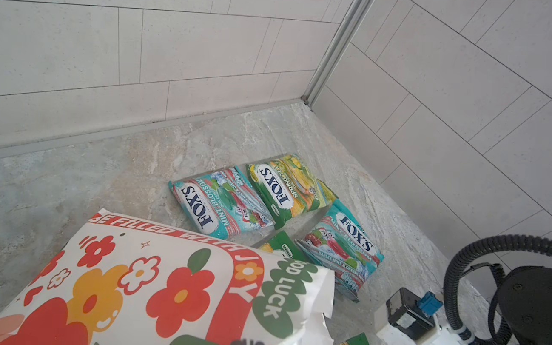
Question: Is the spot at x=419, y=185 nearer the camera than the spot at x=228, y=38, or is it the reverse?
Answer: the spot at x=228, y=38

Question: depth from camera for the spot at x=544, y=41
Answer: 22.7 in

Question: So how far away from us is the spot at x=386, y=207 in this picture?
Answer: 27.4 in

Question: The spot at x=126, y=139 is how far from the camera?
Answer: 19.9 in

Question: Which object has the greater depth, the spot at x=11, y=207 or the spot at x=329, y=77?
Answer: the spot at x=329, y=77

